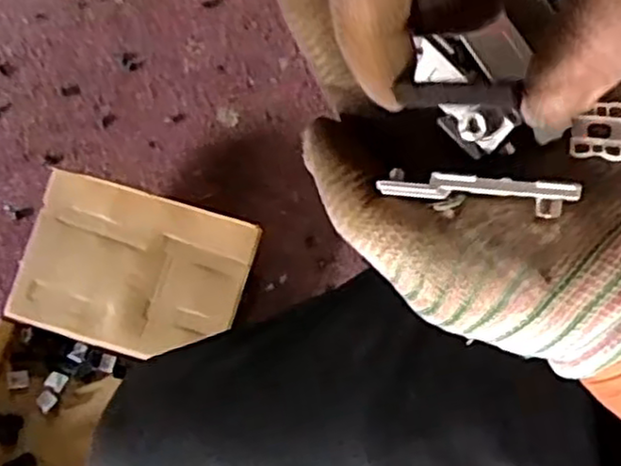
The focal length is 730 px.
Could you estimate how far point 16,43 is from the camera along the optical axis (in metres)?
0.994

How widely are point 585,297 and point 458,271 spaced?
41mm

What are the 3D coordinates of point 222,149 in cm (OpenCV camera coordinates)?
(-10.7, -10.3, 92.1)

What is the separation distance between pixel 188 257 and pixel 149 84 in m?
0.251

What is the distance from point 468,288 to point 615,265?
0.158 feet

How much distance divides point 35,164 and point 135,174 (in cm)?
13.0

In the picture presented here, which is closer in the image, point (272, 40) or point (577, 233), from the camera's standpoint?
point (577, 233)

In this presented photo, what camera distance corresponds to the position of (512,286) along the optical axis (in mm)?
225

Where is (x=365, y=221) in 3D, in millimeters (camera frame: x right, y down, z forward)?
(18, -4, 240)

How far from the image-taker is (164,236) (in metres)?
0.862

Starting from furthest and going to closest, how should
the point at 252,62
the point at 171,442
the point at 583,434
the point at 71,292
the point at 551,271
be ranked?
the point at 252,62 → the point at 71,292 → the point at 171,442 → the point at 583,434 → the point at 551,271

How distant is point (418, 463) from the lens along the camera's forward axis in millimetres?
305

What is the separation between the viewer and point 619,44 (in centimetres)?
18.1

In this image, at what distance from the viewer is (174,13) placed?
3.211 ft

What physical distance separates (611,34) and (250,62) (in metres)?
0.800

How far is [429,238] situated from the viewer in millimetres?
234

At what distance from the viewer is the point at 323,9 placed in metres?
0.243

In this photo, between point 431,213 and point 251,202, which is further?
point 251,202

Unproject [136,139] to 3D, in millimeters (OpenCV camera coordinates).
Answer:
(-217, -116, 944)

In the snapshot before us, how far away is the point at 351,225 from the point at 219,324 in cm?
60.7

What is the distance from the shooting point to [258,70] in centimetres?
94.4

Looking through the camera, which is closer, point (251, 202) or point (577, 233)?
point (577, 233)

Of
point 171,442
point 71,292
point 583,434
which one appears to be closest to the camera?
point 583,434
